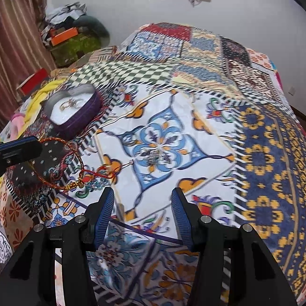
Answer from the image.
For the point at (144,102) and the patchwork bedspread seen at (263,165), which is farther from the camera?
Of the point at (144,102) and the patchwork bedspread seen at (263,165), the one with the larger depth is the point at (144,102).

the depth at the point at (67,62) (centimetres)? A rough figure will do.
Seen from the camera, the point at (67,62) lies at a depth of 120 centimetres.

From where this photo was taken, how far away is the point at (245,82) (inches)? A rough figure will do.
Along the camera's viewing axis, the point at (245,82) is 15 inches out.

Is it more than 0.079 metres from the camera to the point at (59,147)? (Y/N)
Y.

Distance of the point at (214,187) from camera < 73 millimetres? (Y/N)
N.

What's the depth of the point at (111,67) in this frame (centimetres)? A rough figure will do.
Looking through the camera, the point at (111,67) is about 29 centimetres away.

